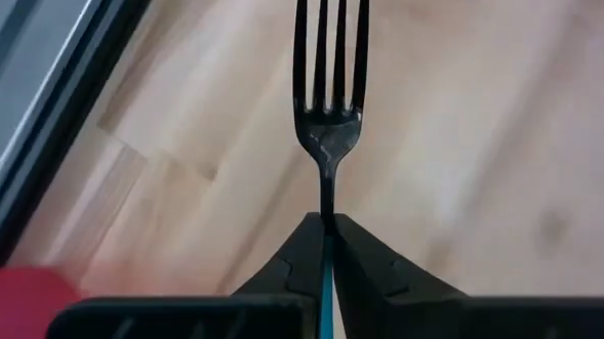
The spot at 450,2: less than 42 centimeters from camera? Answer yes or no.
yes
Please report the distance between the lens and the spot at 185,88. Report lengths in cm. A rough figure will do.
21
For this image, determine the depth of the spot at 252,18. Report lengths in cm. A rough figure will do.
20
Please tell me the depth of the spot at 475,3 as seen from the camera. Report lengths in cm. A rough figure will do.
19
Let me know the depth of the spot at 197,238. Report lengths in cm. A rough figure will do.
20
Depth to the spot at 396,226, please. Report lengths in cm. A rough figure will do.
19
